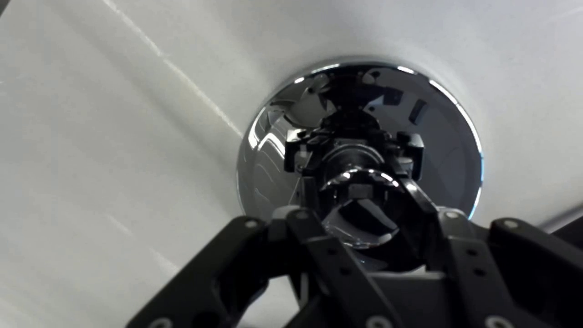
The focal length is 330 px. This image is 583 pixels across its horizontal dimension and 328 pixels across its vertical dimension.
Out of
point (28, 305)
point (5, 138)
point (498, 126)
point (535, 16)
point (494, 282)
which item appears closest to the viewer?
point (494, 282)

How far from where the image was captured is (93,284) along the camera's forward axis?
9.55 inches

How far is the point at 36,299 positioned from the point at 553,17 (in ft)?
1.212

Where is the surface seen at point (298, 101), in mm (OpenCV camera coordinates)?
(2, -32, 165)

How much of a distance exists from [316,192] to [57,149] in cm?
16.1

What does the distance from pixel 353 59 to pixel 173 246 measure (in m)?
0.164

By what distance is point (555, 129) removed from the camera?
0.176 metres

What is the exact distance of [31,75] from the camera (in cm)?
18.2

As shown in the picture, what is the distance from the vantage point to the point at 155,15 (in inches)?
6.49

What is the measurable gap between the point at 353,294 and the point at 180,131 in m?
0.145

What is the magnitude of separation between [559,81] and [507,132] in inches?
1.28

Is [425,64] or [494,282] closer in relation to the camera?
[494,282]

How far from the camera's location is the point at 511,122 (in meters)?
0.176

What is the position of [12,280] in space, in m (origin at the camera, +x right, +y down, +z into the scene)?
(-0.206, 0.085, 0.245)

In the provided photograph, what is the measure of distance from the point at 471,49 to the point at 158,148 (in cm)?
17.4

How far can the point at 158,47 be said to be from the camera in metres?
0.171

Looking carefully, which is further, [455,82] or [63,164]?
[63,164]

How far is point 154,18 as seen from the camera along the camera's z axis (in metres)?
0.165

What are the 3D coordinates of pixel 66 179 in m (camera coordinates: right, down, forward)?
(-0.141, 0.009, 0.208)

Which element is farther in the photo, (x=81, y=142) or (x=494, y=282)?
(x=81, y=142)

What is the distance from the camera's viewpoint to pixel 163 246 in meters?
0.225

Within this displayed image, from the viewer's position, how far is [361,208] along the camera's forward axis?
0.159m

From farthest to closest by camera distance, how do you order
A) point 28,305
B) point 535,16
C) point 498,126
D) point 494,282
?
point 28,305 → point 498,126 → point 535,16 → point 494,282
